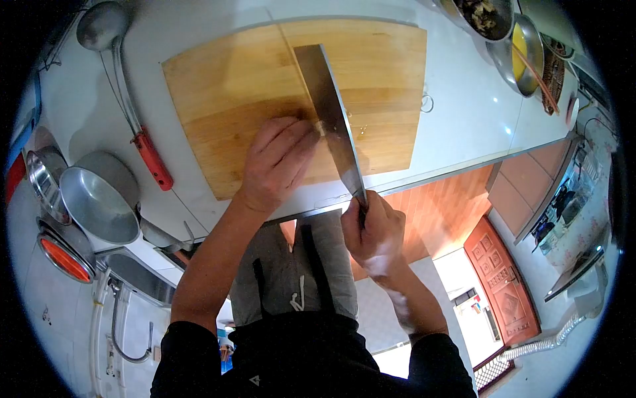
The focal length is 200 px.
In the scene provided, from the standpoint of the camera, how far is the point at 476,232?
216.0 cm

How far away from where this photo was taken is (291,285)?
46.8 cm

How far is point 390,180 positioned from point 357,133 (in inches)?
5.35

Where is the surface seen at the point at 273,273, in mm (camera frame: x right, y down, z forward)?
(-107, 189, 487)

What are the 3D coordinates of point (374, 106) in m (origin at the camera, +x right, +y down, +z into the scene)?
(0.079, -0.125, 0.246)

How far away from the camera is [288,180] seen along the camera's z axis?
0.222 m

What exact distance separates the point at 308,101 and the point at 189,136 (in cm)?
16.5

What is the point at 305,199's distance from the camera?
0.381 m

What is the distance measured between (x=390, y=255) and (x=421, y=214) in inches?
70.75

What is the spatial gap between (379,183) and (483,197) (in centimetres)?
219.6

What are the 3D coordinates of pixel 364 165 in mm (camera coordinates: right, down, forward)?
(79, -54, 318)

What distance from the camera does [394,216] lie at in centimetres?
23.1

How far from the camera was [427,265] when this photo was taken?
2.204 meters

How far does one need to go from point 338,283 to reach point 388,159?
36.0 centimetres

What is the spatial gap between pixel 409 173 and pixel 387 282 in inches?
8.44

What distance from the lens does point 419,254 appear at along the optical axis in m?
2.292

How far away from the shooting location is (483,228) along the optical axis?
197.6 centimetres

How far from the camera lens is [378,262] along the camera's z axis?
0.245 m
